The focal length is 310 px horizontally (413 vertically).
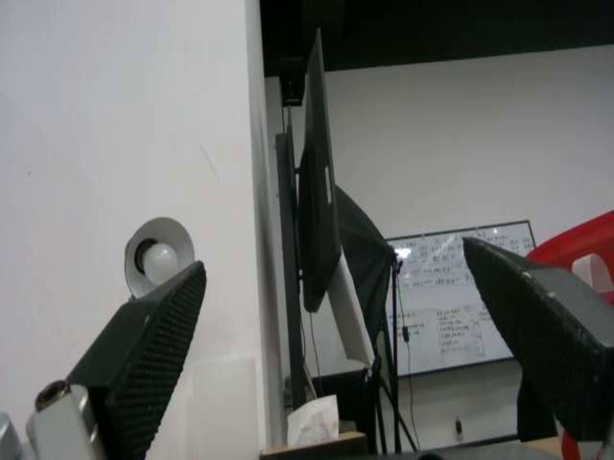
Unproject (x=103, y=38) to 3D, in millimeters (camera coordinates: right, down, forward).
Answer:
(-647, -471, 971)

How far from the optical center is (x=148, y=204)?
2.809 feet

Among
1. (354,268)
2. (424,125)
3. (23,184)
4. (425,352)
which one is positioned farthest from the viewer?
(424,125)

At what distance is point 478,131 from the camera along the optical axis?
322.8cm

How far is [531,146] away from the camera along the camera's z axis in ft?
10.484

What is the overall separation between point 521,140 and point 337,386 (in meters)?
2.677

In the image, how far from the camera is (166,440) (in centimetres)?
73.1

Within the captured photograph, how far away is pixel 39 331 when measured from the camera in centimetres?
76.7

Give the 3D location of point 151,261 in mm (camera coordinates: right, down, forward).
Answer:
(-272, 34, 537)

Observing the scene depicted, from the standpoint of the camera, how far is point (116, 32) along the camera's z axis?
97.8 centimetres

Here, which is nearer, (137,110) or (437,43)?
(137,110)

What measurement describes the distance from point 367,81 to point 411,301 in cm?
183.8

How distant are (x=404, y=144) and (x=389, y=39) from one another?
89.1cm

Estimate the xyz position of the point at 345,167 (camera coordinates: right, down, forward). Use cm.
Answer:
(37.8, -50.9, 309.1)

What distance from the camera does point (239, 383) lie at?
0.727m

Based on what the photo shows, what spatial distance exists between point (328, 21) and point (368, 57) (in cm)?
61.1

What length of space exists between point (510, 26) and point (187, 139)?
12.503 feet

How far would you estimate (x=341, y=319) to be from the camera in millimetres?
1468

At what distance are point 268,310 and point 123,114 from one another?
61.9 centimetres

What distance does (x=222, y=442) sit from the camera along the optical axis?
0.707 meters

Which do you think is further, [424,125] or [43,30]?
[424,125]

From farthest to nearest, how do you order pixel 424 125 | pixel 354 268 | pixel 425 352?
1. pixel 424 125
2. pixel 425 352
3. pixel 354 268

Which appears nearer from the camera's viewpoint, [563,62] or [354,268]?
[354,268]
